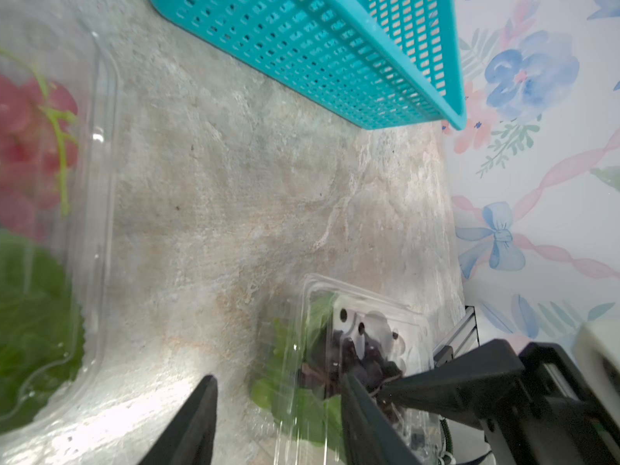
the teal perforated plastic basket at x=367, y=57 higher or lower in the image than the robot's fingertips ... higher
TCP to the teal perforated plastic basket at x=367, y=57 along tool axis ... 0.162 m
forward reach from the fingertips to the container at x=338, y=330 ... 0.057 m
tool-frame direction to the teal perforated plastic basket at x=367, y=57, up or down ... up
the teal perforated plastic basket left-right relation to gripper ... right
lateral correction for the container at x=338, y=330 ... right: 0.036 m
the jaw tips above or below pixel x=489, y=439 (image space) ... above
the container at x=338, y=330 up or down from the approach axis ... down
